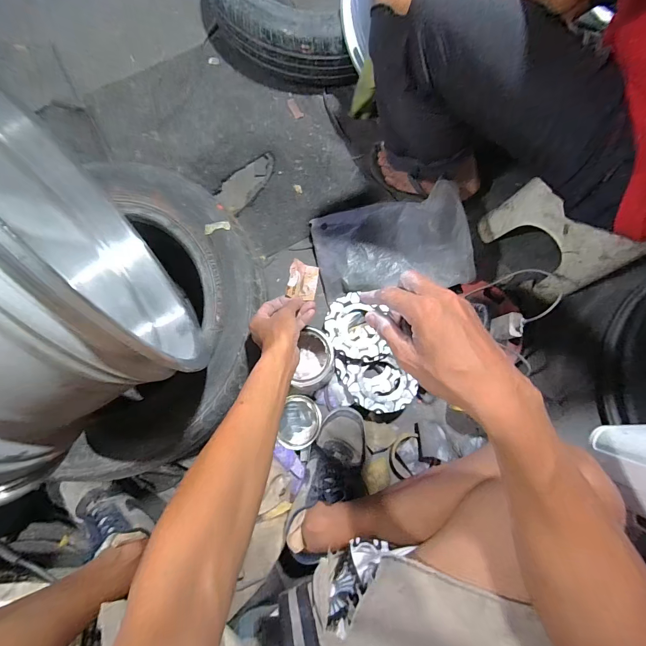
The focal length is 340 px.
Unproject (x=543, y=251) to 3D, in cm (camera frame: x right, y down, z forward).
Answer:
(45.4, -14.8, 70.9)

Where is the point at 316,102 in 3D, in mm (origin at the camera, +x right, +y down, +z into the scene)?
(-16, -538, 824)

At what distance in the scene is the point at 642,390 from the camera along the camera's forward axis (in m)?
0.630

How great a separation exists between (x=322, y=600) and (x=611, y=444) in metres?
0.360

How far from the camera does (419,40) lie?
38.4cm

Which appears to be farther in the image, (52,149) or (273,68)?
(273,68)

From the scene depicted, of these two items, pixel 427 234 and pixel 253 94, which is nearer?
pixel 427 234

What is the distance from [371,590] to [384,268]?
0.507m

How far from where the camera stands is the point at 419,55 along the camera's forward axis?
1.300 ft

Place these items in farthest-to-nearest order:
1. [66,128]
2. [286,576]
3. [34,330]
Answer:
[66,128] → [286,576] → [34,330]

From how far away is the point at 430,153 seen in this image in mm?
596

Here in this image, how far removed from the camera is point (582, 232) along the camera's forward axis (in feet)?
1.887

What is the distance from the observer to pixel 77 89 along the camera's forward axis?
0.813 meters

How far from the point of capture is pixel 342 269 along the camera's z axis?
694mm

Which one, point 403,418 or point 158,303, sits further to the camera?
point 403,418

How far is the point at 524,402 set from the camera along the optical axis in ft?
0.849

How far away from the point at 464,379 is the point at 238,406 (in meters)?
0.231

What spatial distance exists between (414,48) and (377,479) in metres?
0.667

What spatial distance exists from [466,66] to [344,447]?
1.923 ft

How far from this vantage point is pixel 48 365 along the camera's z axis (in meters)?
0.277

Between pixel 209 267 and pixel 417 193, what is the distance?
1.576 feet

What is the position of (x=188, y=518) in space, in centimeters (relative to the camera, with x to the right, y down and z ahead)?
(-11.1, 16.0, 27.6)

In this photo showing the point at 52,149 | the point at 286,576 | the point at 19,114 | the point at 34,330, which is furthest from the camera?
the point at 286,576
